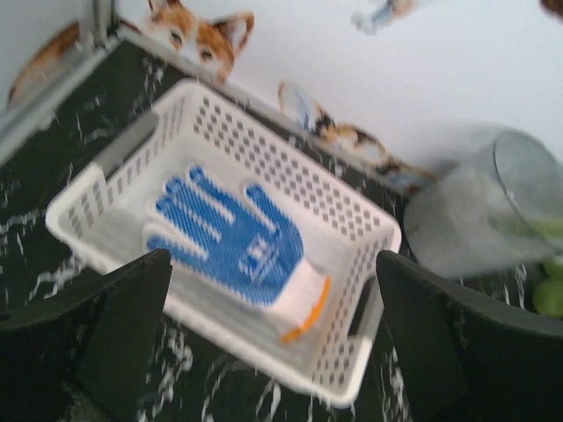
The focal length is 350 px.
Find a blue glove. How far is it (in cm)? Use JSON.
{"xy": [249, 252], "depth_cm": 38.2}
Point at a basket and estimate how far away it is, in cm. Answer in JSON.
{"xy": [98, 215], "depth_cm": 33.3}
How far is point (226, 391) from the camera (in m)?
0.336
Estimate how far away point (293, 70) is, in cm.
46.8
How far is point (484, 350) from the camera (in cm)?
7.1
